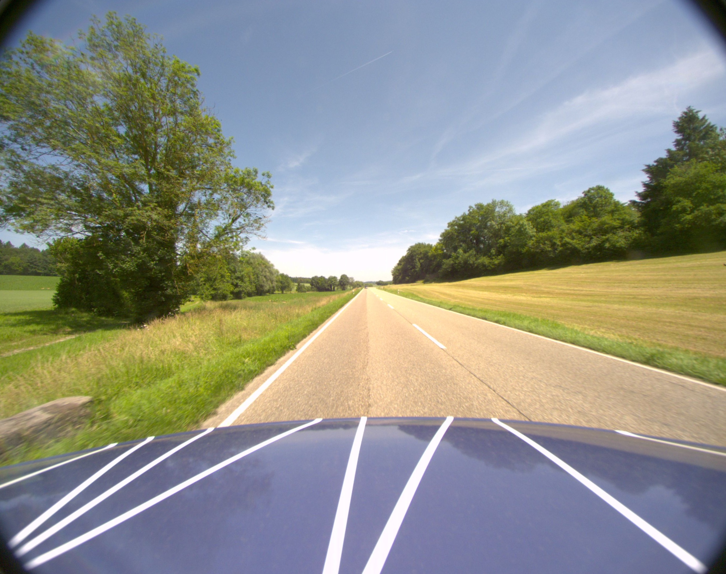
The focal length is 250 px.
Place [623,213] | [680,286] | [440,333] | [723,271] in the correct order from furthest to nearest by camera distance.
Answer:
[623,213] → [723,271] → [680,286] → [440,333]

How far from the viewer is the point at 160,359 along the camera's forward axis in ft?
24.3

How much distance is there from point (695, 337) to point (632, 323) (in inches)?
109

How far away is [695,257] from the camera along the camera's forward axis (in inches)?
1405

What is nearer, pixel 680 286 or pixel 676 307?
pixel 676 307

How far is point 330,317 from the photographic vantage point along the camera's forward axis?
1384cm

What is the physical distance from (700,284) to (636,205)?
46333 mm

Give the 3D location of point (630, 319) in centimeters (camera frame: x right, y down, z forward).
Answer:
(1397, 155, 1339)

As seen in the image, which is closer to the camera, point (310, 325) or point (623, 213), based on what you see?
point (310, 325)

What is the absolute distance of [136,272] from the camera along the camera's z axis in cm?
1625

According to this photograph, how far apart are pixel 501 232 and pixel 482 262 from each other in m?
11.0

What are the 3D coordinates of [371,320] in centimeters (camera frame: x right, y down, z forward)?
(37, 155, 1304)

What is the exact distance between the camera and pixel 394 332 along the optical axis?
9.46 metres

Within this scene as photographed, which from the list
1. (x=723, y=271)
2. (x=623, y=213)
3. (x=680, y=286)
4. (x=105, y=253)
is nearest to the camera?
(x=105, y=253)

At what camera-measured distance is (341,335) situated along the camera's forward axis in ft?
29.3

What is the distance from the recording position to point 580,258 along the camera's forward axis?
184 feet

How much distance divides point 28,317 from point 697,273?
58.7 m

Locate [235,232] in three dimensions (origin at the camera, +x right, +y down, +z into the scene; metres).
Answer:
(-13.28, -5.91, 26.16)

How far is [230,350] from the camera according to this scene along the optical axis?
9.41 m

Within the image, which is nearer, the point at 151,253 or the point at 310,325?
the point at 310,325

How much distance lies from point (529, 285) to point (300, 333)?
36315mm

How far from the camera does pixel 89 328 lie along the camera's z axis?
61.7ft

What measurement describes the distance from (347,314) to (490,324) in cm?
800
